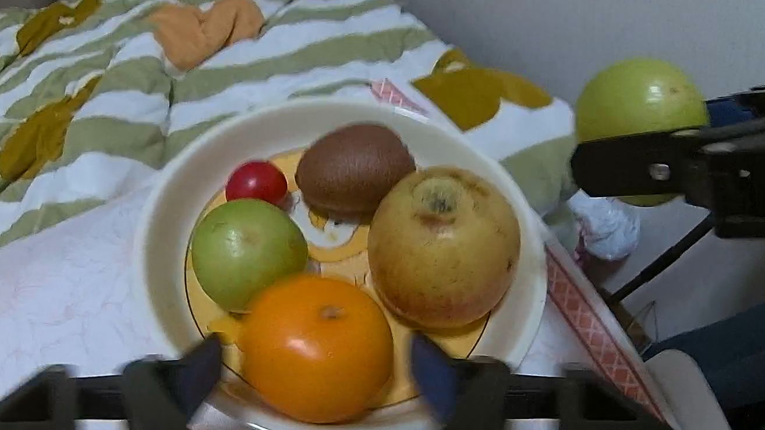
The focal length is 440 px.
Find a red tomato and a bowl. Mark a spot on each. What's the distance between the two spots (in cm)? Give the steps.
Red tomato: at (257, 179), depth ≈ 22.5 cm
Bowl: at (188, 187), depth ≈ 22.7 cm
Gap across the image ≈ 3.8 cm
Depth gap = 22.7 − 22.5 = 0.2 cm
Straight-line distance = √(gap across the image² + depth gap²) = √(3.8² + 0.2²) = 3.8 cm
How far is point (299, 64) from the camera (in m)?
0.657
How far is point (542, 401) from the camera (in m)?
0.085
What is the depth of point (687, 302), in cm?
53.4
